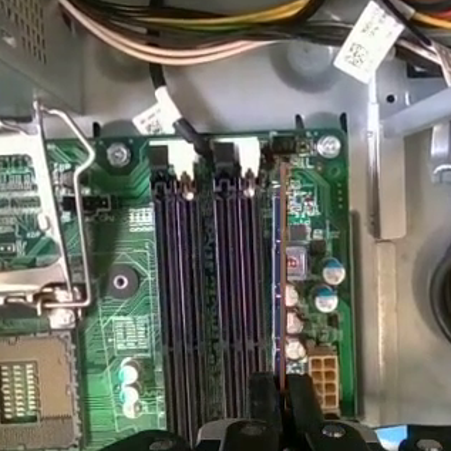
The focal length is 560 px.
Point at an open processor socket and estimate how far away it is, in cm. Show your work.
Pixel: (20, 391)
Opposite edges: (15, 338), (21, 450)
Size in the image = √((21 − 15)² + (450 − 338)²) = 112 px
Physical size ≈ 4.0 cm
Distance from the camera = focal length × physical size / size in the image = 560 × 4.0 / 112 = 20.0 cm
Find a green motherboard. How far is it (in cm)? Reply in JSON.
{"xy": [120, 279], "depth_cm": 19.3}
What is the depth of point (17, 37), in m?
0.134
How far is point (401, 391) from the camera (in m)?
0.217
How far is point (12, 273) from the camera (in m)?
0.185
